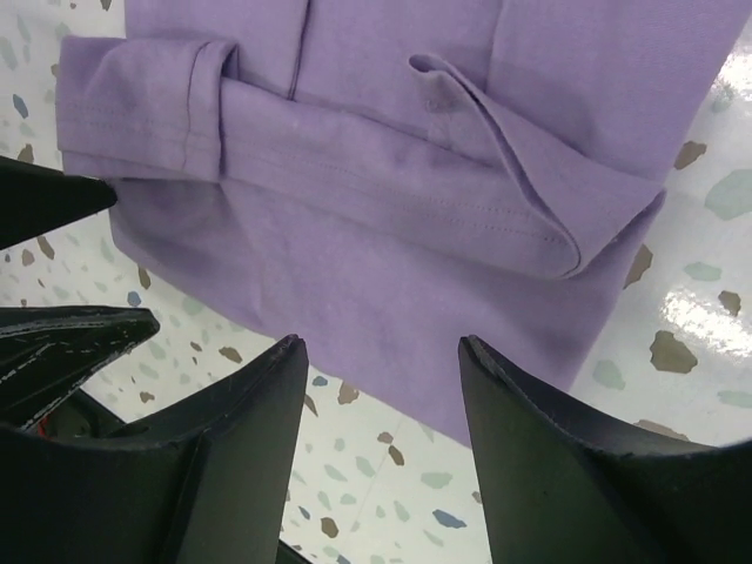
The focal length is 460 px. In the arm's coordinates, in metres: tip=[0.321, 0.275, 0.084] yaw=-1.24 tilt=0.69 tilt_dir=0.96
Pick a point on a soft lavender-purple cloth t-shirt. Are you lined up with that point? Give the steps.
Soft lavender-purple cloth t-shirt: pixel (382, 181)
Where the gripper would land if lowered straight down: (442, 290)
Error right in the image: about -0.025 m
Error up in the image: about 0.045 m
Image right, in the arm's axes = (cos(yaw), sin(yaw)) = (cos(-1.24), sin(-1.24)) = (0.325, -0.946)
Image up, in the arm's axes = (-sin(yaw), cos(yaw)) = (0.946, 0.325)
Move = error right * image right + error up * image up = -0.025 * (0.325, -0.946) + 0.045 * (0.946, 0.325) = (0.034, 0.038) m
Goal = tip + move = (0.321, 0.275) + (0.034, 0.038) = (0.355, 0.313) m
Distance to move = sqrt(0.034^2 + 0.038^2) = 0.051 m
Lined up (within 0.02 m)? 0.051 >= 0.02, so no
